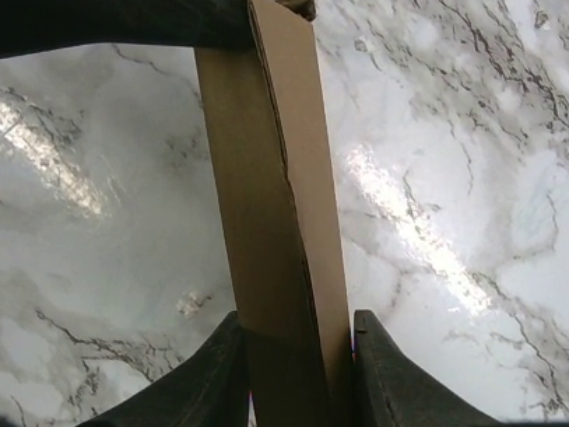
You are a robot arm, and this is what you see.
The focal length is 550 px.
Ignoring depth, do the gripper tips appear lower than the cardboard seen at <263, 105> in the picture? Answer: Yes.
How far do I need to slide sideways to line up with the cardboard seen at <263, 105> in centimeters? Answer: Left 0.7 centimetres.
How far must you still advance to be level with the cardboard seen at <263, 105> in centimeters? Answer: 1.1 centimetres.
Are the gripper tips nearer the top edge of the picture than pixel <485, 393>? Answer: Yes.
